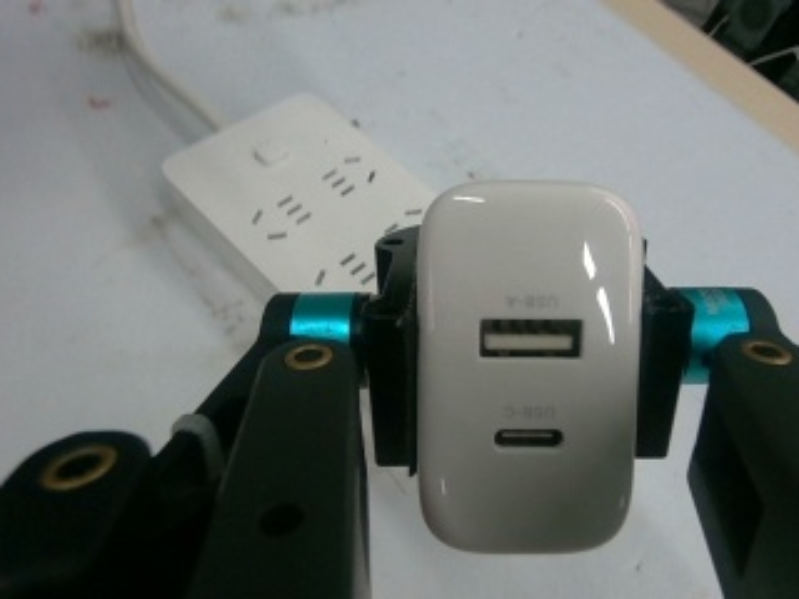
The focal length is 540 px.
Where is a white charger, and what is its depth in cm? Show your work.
Position in the image: (525, 363)
Edges: (530, 183), (530, 552)
Span in pixels = 552 - 183 = 369 px
Real span ~ 5.5 cm
Distance from the camera = focal length * real span / span in pixels = 540 * 5.5 / 369 = 8.0 cm
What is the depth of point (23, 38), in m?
0.312
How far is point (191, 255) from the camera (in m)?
0.253
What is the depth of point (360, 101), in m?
0.327
